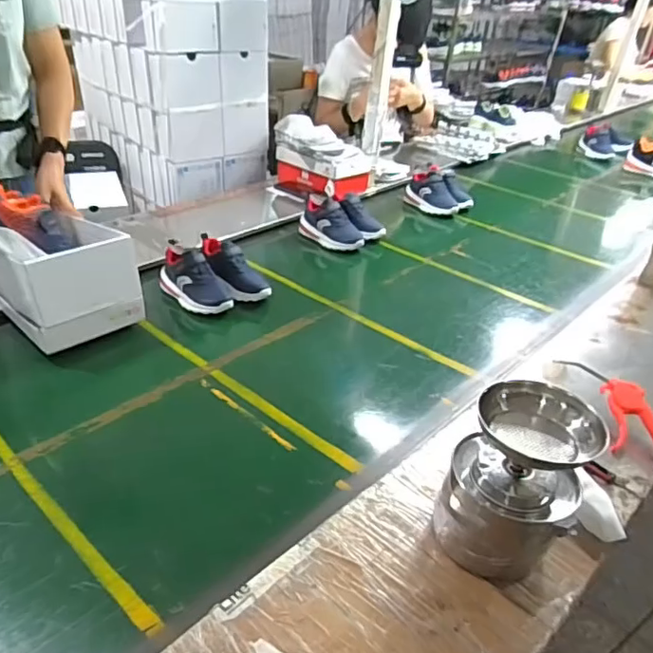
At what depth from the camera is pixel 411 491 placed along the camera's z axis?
72.1cm

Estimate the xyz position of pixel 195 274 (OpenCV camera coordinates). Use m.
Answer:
(-0.272, -0.095, 1.143)

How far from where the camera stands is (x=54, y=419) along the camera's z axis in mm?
1081

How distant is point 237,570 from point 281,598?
65mm

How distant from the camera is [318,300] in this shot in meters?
1.270

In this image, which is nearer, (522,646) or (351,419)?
(522,646)

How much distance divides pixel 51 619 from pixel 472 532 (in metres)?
0.476

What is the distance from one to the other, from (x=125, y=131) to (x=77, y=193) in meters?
0.282

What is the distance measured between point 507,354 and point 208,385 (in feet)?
1.926

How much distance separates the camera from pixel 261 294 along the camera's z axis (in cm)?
118.2

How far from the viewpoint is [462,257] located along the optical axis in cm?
151.1

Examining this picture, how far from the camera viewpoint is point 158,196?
6.215 feet

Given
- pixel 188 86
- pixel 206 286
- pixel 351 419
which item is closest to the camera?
pixel 351 419

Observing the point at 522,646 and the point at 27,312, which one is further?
the point at 27,312

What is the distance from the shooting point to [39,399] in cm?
108.2

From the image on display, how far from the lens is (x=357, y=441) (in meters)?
0.853

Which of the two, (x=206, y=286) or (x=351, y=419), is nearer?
(x=351, y=419)

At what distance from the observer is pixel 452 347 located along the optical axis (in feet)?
3.818

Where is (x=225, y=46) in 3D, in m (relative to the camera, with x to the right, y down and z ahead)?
(-0.301, -0.791, 1.739)

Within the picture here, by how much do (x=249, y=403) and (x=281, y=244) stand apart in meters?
0.866

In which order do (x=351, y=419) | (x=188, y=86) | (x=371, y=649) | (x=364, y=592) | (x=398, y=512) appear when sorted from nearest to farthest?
(x=371, y=649), (x=364, y=592), (x=398, y=512), (x=351, y=419), (x=188, y=86)

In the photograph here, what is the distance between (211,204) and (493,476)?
1.504 meters

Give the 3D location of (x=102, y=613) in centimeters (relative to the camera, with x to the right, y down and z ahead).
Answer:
(-25.0, 32.1, 55.2)
